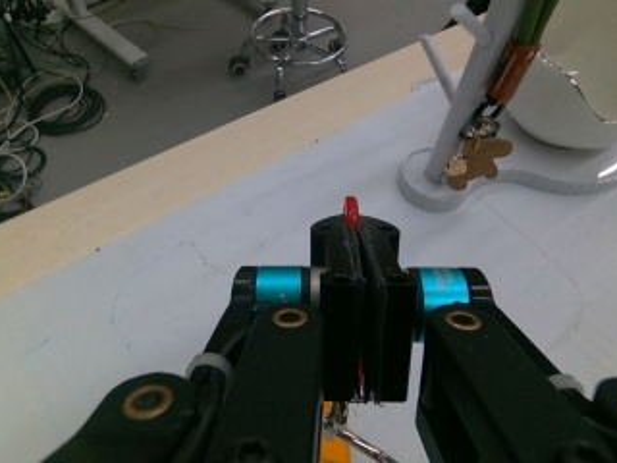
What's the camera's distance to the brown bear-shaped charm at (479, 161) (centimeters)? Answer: 29.9cm
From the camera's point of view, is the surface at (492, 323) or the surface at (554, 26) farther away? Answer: the surface at (554, 26)
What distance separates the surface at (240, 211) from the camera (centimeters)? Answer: 32.7cm
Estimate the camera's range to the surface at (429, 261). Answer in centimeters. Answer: 31.1cm
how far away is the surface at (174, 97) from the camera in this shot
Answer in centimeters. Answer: 133.7cm
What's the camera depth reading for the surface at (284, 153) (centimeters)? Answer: 37.4cm
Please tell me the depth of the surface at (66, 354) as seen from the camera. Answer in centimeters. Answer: 26.2cm
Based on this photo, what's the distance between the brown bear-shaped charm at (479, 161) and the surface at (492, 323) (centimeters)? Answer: 25.4cm
